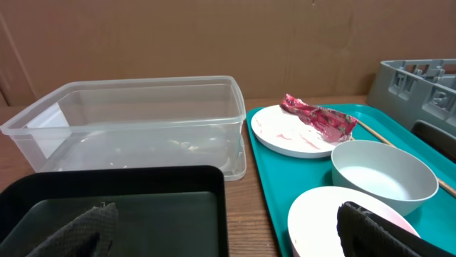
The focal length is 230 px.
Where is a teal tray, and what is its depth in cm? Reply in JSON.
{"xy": [292, 175], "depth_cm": 35.7}
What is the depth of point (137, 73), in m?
0.580
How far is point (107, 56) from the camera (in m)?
0.556
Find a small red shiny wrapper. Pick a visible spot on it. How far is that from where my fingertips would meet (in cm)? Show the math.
Where the fingertips would meet: pixel (226, 211), depth ≈ 9.5 cm
Small red shiny wrapper: pixel (335, 123), depth ≈ 40.5 cm
Forward = object depth − fingertip depth = 40.5 − 9.5 = 31.0 cm
Right of the fingertips ≈ 18.8 cm
Down from the fingertips ≈ -4.3 cm
Distance = √(forward² + right² + down²) = √(31.0² + 18.8² + (-4.3)²) = 36.5 cm
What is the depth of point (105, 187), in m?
0.316
